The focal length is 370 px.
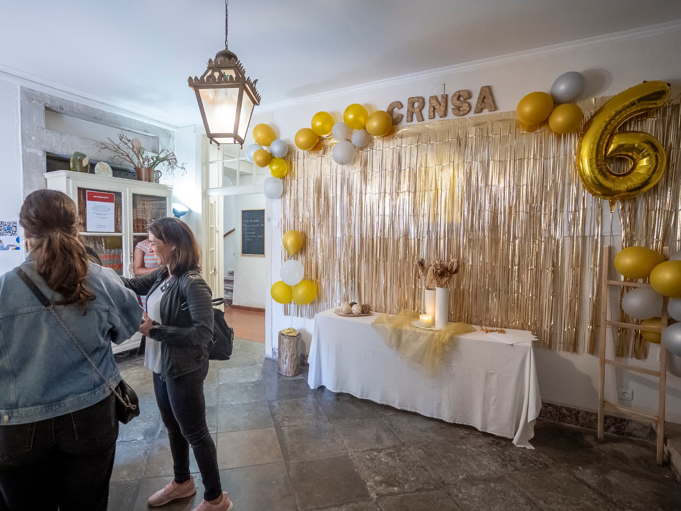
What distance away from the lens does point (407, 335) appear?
2.92 metres

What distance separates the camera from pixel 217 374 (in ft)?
11.8

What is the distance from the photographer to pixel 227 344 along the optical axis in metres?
1.85

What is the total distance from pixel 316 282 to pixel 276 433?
1557 millimetres

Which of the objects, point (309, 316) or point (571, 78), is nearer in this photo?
point (571, 78)

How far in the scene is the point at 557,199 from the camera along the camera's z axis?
2.92m

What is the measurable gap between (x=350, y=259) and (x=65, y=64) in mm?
3032

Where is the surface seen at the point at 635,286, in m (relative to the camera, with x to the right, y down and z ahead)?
(1.94, 0.21, 2.64)

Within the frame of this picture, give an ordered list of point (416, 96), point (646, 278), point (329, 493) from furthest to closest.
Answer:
point (416, 96) → point (646, 278) → point (329, 493)

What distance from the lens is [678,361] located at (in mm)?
2702

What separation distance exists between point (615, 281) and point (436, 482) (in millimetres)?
1801

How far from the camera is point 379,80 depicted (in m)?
3.46

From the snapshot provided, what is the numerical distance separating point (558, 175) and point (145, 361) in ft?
9.90

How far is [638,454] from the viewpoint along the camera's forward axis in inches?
102

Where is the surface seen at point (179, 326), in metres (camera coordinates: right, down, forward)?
(-0.73, 0.32, 1.60)

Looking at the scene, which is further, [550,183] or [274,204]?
[274,204]

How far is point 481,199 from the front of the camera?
3.12 m

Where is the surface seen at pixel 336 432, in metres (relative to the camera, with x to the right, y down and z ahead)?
(-0.05, 1.28, 2.68)

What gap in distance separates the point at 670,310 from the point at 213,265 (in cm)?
444

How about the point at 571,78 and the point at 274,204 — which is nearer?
the point at 571,78

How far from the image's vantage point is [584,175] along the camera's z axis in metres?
2.71

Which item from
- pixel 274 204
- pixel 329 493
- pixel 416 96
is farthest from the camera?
pixel 274 204

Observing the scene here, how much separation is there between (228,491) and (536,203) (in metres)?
2.88
